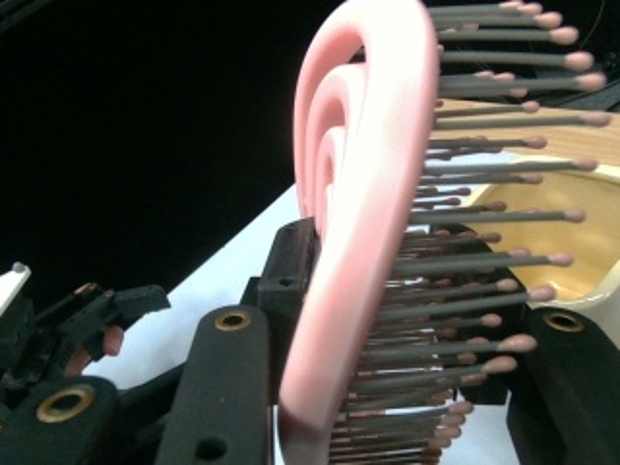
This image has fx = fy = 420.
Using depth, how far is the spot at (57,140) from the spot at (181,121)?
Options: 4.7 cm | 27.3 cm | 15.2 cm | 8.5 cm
27.3 cm

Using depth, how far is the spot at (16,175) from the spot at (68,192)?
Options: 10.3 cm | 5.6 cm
10.3 cm

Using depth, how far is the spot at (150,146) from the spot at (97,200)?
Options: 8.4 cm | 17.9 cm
17.9 cm

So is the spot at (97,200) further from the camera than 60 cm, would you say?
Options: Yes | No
Yes

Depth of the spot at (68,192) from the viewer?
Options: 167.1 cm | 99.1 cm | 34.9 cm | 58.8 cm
99.1 cm

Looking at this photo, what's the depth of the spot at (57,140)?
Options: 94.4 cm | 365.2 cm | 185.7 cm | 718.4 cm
94.4 cm

